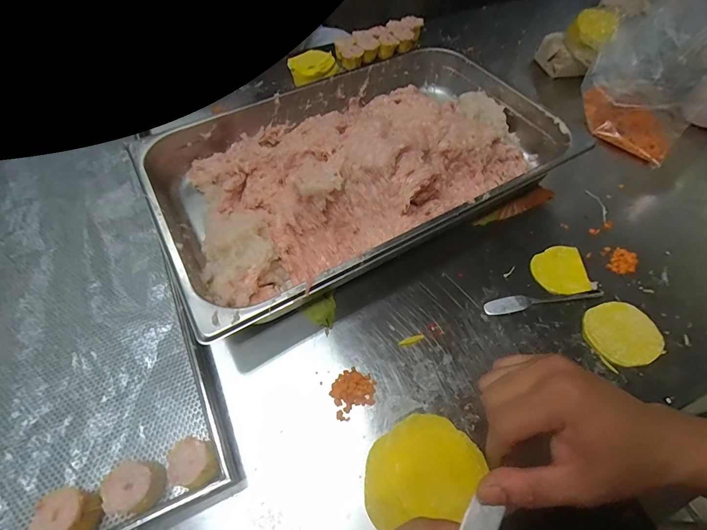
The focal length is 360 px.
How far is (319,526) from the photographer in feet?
1.014

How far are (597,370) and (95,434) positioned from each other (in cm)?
50.3

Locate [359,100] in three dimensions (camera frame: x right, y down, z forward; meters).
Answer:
(0.010, -0.268, 0.595)

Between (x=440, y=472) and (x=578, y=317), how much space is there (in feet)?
0.758

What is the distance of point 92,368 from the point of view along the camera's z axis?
38.2cm

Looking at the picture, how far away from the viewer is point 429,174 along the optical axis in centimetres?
39.9

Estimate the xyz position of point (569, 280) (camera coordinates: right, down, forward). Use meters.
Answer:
(0.257, 0.018, 0.432)

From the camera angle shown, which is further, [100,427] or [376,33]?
[376,33]

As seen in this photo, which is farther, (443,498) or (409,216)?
(409,216)

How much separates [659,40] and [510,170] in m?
0.254

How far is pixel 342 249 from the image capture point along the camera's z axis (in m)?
0.440

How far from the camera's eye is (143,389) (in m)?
0.372

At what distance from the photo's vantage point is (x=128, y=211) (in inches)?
18.93

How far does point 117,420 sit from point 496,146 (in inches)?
20.57

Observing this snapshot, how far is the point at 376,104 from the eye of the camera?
0.499 m

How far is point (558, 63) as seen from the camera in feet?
2.122

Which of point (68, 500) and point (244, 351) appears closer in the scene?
point (68, 500)

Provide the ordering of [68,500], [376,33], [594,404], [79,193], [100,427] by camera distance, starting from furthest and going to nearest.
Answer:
[376,33] > [79,193] > [100,427] > [68,500] > [594,404]

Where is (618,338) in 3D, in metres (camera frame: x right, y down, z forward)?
(0.285, 0.079, 0.391)

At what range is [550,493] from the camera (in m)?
0.206

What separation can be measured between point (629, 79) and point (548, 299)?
39.5 cm

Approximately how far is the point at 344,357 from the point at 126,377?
0.228 m

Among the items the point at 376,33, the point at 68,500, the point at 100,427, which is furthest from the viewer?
the point at 376,33
